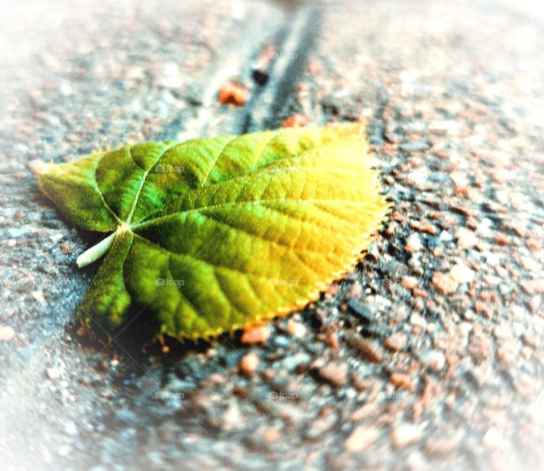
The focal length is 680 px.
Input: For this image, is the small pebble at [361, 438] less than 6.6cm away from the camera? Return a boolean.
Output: False
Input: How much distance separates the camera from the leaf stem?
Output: 10.8cm
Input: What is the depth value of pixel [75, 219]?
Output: 11.1cm
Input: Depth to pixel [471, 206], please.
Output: 11.5cm
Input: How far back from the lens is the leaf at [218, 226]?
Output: 10.3cm
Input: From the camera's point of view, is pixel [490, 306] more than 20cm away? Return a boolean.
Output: False
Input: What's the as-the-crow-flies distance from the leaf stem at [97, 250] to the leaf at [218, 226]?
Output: 2.0cm
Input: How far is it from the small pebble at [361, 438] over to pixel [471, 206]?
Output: 4.3cm
